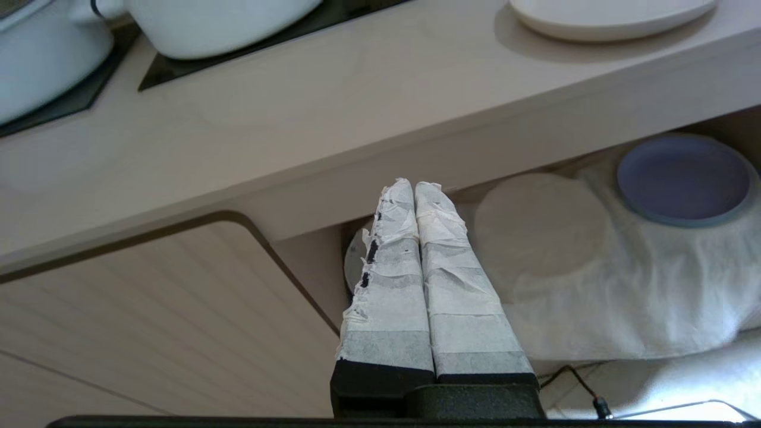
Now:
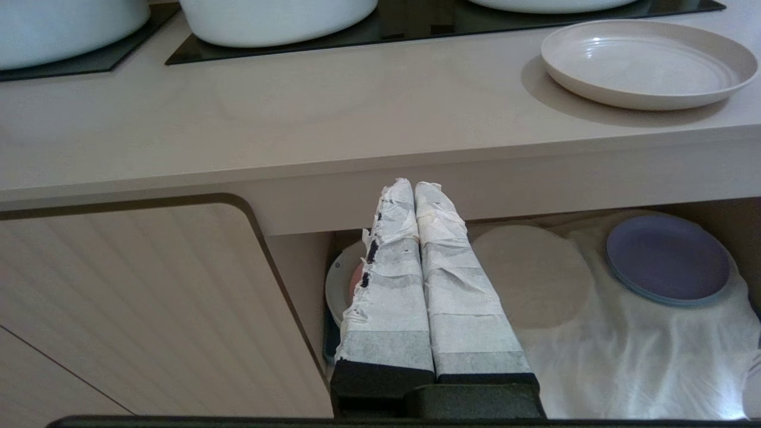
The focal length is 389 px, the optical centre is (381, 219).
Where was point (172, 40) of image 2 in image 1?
[140, 64]
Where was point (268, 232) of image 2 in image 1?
[273, 238]
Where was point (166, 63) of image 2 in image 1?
[140, 88]
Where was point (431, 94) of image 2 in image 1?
[404, 68]
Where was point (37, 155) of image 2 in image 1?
[39, 209]
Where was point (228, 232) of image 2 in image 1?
[234, 246]
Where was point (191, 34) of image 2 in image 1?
[157, 54]
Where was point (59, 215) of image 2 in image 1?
[72, 262]
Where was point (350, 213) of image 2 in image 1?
[347, 205]
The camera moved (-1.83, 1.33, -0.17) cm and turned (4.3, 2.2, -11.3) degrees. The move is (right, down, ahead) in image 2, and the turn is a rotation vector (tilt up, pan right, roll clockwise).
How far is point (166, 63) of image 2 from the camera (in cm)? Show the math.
Match in image 1: (140, 88)
Lens distortion: small
Corrected for the turn = (140, 88) rotated by (-4.3, -2.2, 11.3) degrees = (153, 71)
Shift in x = 153 − 166 = -13 px
Pixels from centre = 153 − 381 = -228 px
Depth = (focal length × move right − pixels from centre × move ahead) / shift = (389 × (-1.83) − (-228) × (-0.17)) / (-13) = (-711.87 − 38.76) / (-13) = -750.63 / (-13) = 57.7 cm
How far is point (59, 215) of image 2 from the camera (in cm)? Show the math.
Match in image 1: (72, 262)
Lens distortion: small
Corrected for the turn = (72, 262) rotated by (-4.3, -2.2, 11.3) degrees = (40, 228)
Shift in x = 40 − 59 = -19 px
Pixels from centre = 40 − 381 = -341 px
Depth = (focal length × move right − pixels from centre × move ahead) / shift = (389 × (-1.83) − (-341) × (-0.17)) / (-19) = (-711.87 − 57.97) / (-19) = -769.84 / (-19) = 40.5 cm
